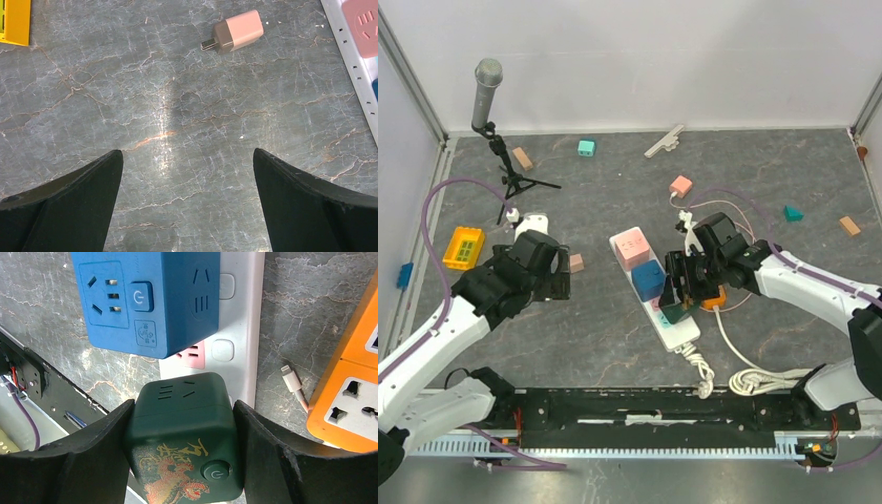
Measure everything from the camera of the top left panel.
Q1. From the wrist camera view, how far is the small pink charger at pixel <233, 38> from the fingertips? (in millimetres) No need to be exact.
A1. 131 millimetres

